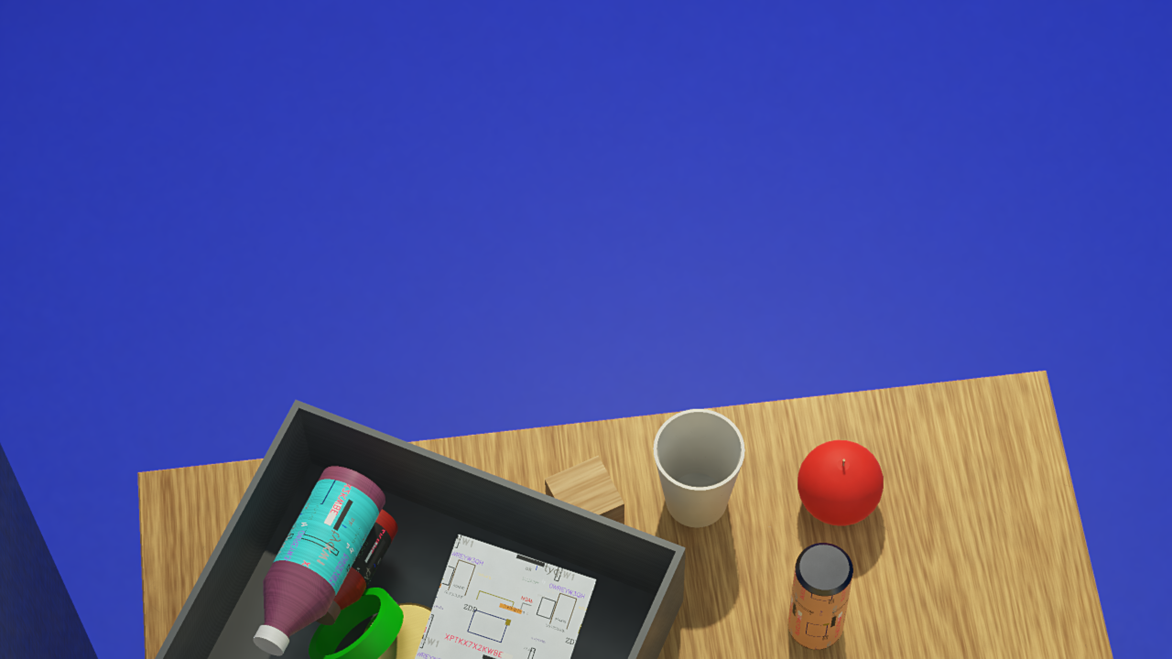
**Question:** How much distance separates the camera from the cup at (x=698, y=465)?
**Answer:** 259 cm.

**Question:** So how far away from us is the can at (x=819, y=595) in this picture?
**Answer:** 240 cm.

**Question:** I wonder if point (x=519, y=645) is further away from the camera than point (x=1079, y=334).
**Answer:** No.

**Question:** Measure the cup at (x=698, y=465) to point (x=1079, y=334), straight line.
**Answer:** 120 cm.

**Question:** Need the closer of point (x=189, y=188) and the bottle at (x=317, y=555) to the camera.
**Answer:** The bottle at (x=317, y=555).

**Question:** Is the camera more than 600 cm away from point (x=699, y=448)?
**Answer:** No.

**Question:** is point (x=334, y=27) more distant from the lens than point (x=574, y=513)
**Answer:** Yes.

